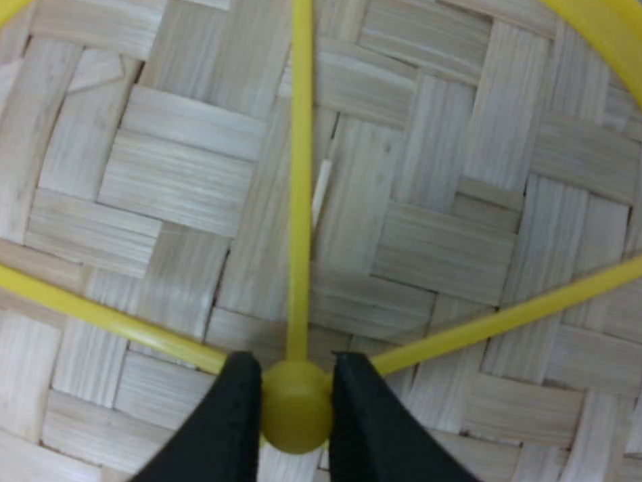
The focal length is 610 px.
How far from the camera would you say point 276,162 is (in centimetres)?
12.9

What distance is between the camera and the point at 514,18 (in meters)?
0.134

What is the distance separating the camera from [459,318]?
0.132 metres

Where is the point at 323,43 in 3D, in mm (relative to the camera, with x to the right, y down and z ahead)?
(0, -42, 131)

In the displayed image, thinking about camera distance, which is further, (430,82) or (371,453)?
(430,82)

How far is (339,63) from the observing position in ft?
0.429

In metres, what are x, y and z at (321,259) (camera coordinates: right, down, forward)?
(0.000, 0.004, 0.130)

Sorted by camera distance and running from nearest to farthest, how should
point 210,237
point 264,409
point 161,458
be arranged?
point 161,458 → point 264,409 → point 210,237

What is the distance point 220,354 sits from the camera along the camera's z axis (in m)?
0.121

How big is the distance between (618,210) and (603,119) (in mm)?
20

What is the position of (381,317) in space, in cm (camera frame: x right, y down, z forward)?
(1.3, 1.6, 12.9)

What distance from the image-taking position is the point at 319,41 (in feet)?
0.428

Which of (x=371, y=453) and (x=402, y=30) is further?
(x=402, y=30)

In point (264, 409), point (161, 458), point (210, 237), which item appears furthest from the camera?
point (210, 237)

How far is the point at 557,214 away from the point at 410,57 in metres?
0.047

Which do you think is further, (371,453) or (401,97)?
(401,97)

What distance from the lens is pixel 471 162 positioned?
13.4cm

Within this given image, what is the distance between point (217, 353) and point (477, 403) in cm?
5.7

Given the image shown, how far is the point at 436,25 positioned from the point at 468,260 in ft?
0.166

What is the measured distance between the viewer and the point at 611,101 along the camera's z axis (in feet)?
0.451

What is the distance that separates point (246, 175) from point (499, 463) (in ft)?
0.267

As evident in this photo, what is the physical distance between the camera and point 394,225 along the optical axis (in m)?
0.132

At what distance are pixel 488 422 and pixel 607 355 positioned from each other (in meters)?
0.032
